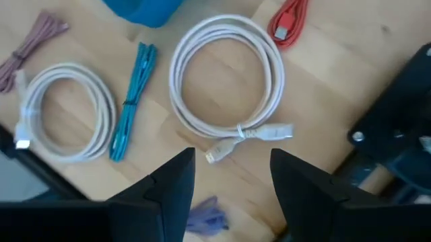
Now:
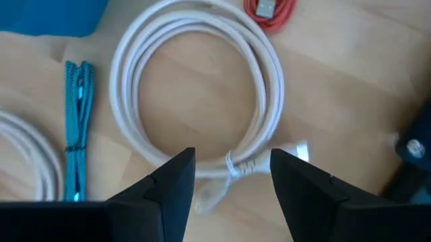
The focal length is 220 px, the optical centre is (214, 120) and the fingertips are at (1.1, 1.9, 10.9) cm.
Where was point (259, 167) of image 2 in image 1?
[259, 134]
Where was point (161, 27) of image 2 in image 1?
[211, 32]
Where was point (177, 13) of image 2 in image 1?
[224, 25]
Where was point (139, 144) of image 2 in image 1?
[180, 106]
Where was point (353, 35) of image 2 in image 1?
[333, 60]
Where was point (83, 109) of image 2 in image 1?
[143, 77]
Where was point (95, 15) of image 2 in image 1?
[167, 14]
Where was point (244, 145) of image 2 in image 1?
[250, 119]
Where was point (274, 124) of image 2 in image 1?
[272, 109]
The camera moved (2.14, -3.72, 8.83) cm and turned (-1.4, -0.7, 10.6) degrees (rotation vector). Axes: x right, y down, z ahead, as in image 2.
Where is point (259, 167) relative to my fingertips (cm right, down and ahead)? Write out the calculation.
Same point in image 1: (259, 134)
Lens distortion: small
With the camera's turn undone = (259, 134) rotated by (1.4, 0.7, -10.6) degrees = (263, 120)
Parallax in y = 120 − 167 = -47 px
Pixels from centre = 120 − 120 = 0 px
Depth = (focal length × move down − pixels from centre × move ahead) / parallax = (220 × (-3.72) − 0 × 8.83) / (-47) = (-818.4 − 0) / (-47) = -818.4 / (-47) = 17.4 cm
Right of the camera = (x − centre x) × depth / focal length = (259 − 214) × 17.4 / 220 = 3.6 cm
Down from the camera = (y − centre y) × depth / focal length = (167 − 120) × 17.4 / 220 = 3.7 cm
Offset = (right, down, depth) − fingertips = (3.6, 3.7, 17.4) − (1.1, 1.9, 10.9) = (2.5, 1.8, 6.5) cm
Between the fingers? no
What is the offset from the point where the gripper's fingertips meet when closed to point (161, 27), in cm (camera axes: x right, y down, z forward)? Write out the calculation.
Same point in image 1: (211, 32)
Lens distortion: small
With the camera's turn undone = (211, 32) rotated by (1.4, 0.7, -10.6) degrees = (197, 28)
Parallax in x = 197 − 161 = 36 px
Pixels from centre = 197 − 214 = -17 px
Depth = (focal length × move right − pixels from centre × move ahead) / parallax = (220 × 2.14 − (-17) × 8.83) / 36 = (470.8 − (-150.11)) / 36 = 620.91 / 36 = 17.2 cm
Right of the camera = (x − centre x) × depth / focal length = (161 − 214) × 17.2 / 220 = -4.1 cm
Down from the camera = (y − centre y) × depth / focal length = (27 − 120) × 17.2 / 220 = -7.3 cm
Offset = (right, down, depth) − fingertips = (-4.1, -7.3, 17.2) − (1.1, 1.9, 10.9) = (-5.2, -9.2, 6.3) cm
Between the fingers? no
